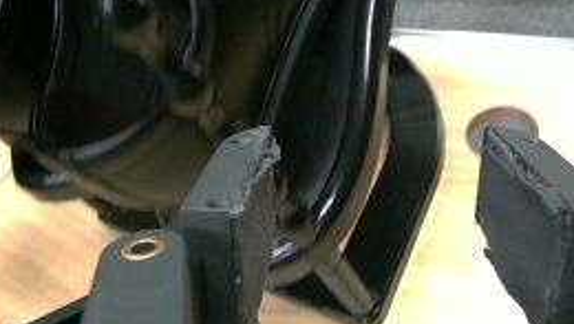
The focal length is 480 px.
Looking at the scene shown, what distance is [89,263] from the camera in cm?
41.9

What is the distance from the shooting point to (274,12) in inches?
7.83

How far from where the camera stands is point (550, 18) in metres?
1.211

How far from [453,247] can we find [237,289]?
0.248 metres

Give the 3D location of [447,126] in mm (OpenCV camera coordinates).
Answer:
(120, -27, 349)

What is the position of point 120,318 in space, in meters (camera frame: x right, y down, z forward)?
(-0.019, 0.018, 0.059)

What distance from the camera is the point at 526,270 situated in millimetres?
80

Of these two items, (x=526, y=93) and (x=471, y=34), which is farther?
(x=471, y=34)

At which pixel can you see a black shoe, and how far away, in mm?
(146, 18), 125 mm

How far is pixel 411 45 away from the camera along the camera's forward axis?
41.8cm

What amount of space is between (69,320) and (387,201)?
0.880ft

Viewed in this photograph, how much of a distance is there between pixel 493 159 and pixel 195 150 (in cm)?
11.4

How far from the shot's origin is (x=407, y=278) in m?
0.296

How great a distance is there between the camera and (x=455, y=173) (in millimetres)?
324

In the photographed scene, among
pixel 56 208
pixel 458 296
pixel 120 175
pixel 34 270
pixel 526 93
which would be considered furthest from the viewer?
pixel 56 208

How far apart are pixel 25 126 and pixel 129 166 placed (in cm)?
13.3

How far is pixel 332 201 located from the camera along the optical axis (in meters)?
0.211

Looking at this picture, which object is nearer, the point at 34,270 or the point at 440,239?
the point at 440,239
